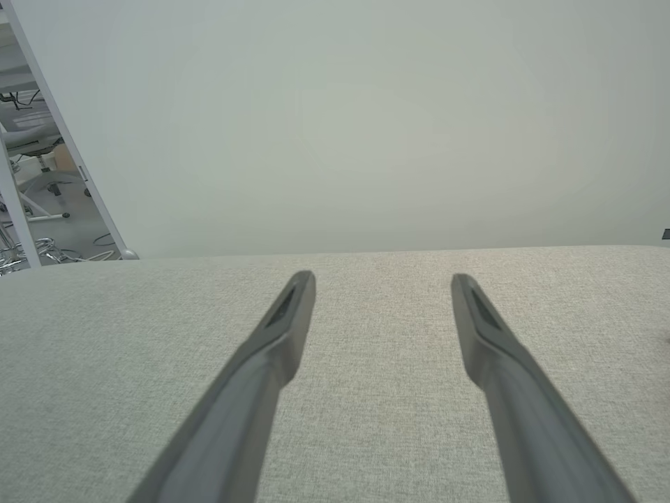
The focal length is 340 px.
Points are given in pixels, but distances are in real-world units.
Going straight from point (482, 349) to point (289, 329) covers 4.6 cm.
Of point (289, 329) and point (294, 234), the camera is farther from point (294, 234).
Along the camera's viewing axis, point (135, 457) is 23.5 cm out.
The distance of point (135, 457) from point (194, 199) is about 60.6 cm.
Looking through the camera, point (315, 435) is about 22.6 cm away.
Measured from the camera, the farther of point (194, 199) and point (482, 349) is point (194, 199).
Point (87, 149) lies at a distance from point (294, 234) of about 48.5 cm.
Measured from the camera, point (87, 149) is 77.8 cm away.
